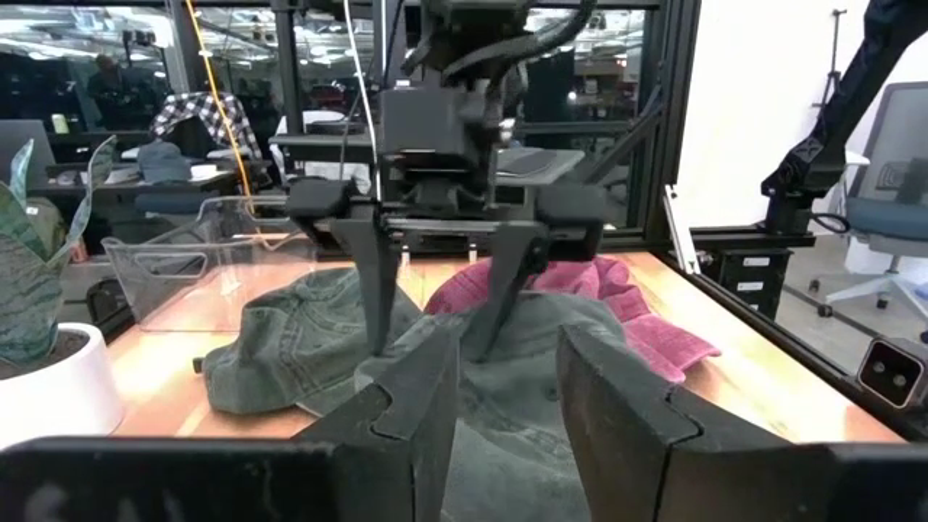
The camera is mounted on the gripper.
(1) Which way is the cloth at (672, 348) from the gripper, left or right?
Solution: Right.
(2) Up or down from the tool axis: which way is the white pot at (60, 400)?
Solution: Down.
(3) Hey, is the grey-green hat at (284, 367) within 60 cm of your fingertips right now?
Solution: Yes.
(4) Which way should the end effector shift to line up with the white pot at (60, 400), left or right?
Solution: Left.
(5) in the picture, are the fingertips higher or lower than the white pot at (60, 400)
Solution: Higher.
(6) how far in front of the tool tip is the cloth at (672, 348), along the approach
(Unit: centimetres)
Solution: 25.7 cm.
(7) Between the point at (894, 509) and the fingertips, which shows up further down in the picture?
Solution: The point at (894, 509).
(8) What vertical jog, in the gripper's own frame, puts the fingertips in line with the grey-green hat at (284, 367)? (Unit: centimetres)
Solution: 14.7 cm down.
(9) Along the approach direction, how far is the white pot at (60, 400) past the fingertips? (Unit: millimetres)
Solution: 181 mm.
